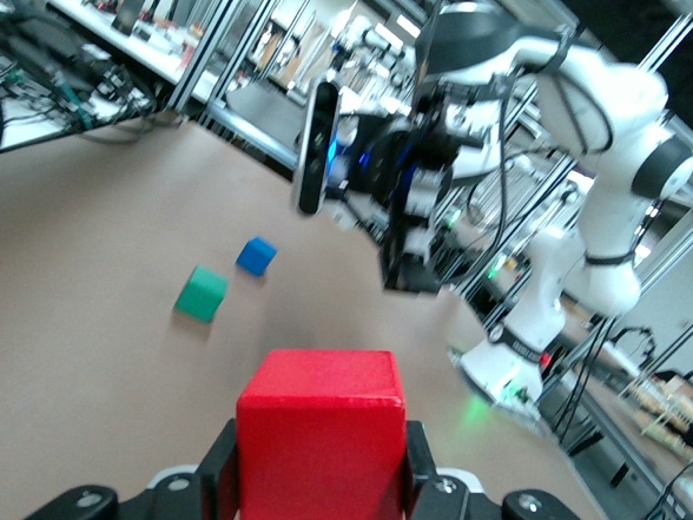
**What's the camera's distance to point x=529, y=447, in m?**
0.943 m, roughly.

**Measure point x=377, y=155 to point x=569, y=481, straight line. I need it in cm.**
Straight line: 85.2 cm.

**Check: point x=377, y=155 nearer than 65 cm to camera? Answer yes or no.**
yes

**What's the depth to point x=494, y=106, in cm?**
Close to 46.4 cm.

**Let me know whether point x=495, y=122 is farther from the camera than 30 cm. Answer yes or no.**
yes

